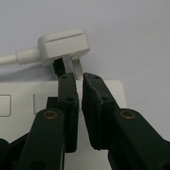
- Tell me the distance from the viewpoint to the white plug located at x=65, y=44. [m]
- 0.121 metres.
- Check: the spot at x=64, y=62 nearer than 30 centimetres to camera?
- Yes.
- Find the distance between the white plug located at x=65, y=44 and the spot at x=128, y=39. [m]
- 0.079 metres.
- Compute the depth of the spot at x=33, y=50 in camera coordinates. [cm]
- 12.6 centimetres.
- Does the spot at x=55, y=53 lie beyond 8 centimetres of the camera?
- Yes.
